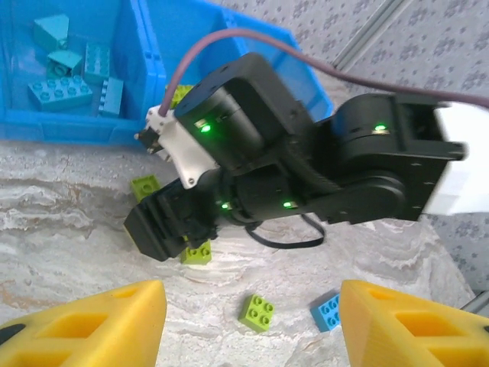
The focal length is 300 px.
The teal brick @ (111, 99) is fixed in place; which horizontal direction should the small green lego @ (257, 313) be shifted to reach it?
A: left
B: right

A

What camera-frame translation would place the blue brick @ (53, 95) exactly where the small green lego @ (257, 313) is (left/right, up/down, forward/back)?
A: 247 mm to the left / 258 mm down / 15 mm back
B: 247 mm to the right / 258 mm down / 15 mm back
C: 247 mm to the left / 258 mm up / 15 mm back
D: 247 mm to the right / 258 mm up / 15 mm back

B

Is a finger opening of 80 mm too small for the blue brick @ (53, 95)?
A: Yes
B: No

B

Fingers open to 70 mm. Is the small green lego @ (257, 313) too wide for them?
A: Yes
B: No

B

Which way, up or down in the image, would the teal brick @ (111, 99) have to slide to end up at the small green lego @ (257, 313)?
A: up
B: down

B

